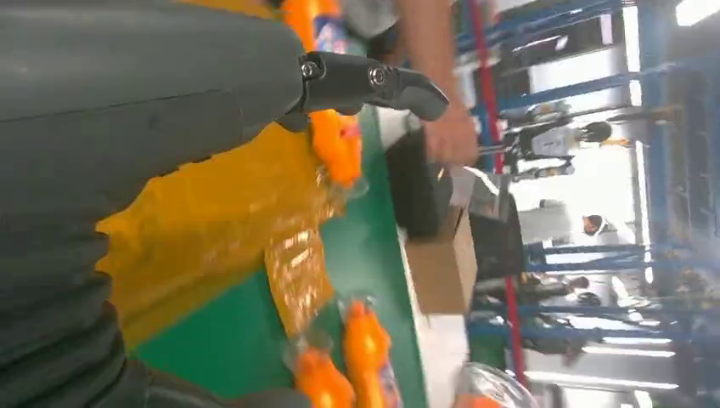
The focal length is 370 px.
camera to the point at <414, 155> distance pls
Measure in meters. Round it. 0.82 m
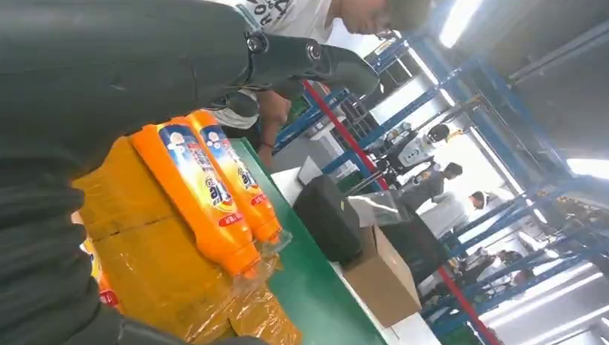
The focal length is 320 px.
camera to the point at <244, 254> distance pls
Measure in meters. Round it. 0.44 m
